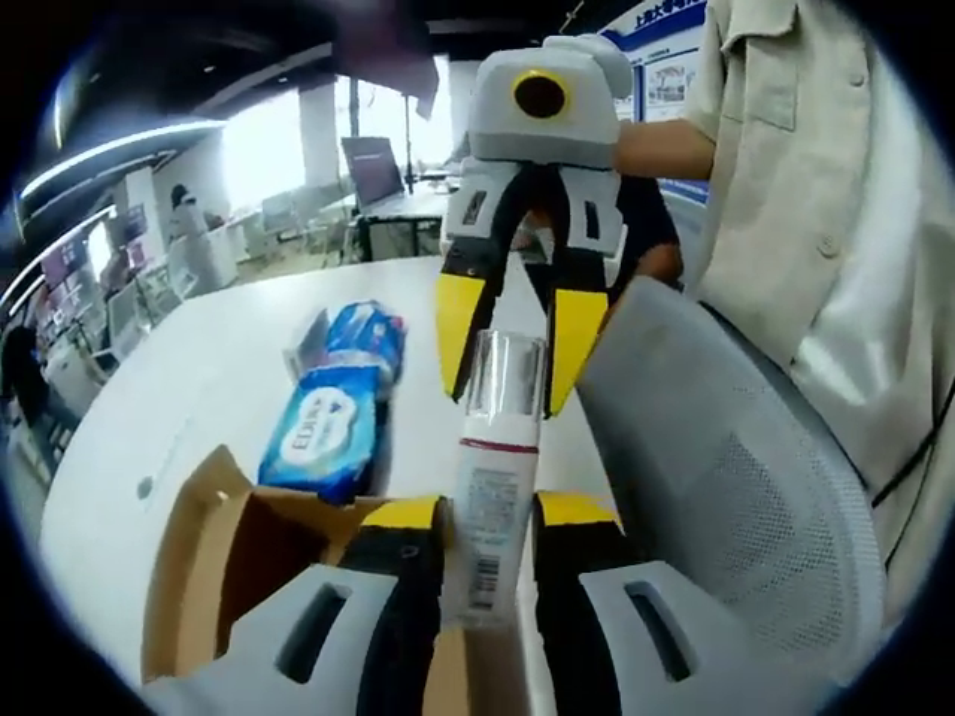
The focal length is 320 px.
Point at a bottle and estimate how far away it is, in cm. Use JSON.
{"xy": [493, 485], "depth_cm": 10.0}
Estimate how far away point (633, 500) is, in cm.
28.6
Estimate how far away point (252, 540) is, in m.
0.144
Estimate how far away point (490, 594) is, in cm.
9.0
